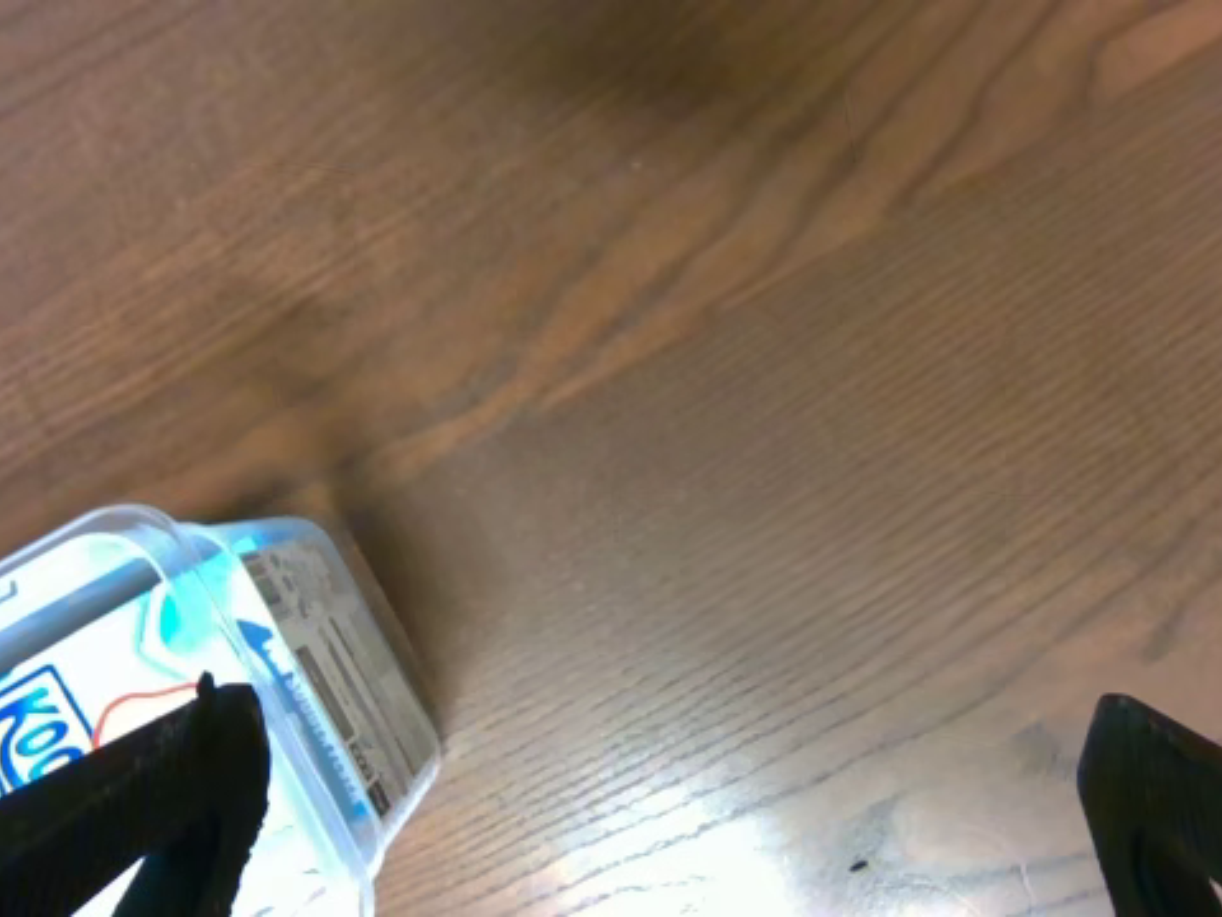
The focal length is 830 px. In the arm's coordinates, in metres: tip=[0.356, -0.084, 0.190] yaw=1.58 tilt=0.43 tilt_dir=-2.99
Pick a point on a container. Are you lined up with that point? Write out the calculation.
Container: pixel (64, 648)
Where the gripper would land: (710, 554)
Gap right in the picture ≈ -0.217 m
Gap up in the picture ≈ -0.032 m
Picture right, in the arm's axes = (cos(yaw), sin(yaw)) = (cos(1.58), sin(1.58)) = (-0.009, 1.000)
Picture up, in the arm's axes = (-sin(yaw), cos(yaw)) = (-1.000, -0.009)
Move = gap right × picture right + gap up × picture up = -0.217 × (-0.009, 1.000) + (-0.032) × (-1.000, -0.009) = (0.034, -0.217) m
Goal = tip + move = (0.356, -0.084) + (0.034, -0.217) = (0.390, -0.301) m
Distance to move = √(0.034² + (-0.217)²) = 0.220 m
Lined up (within 0.02 m)? 0.220 ≥ 0.02, so no
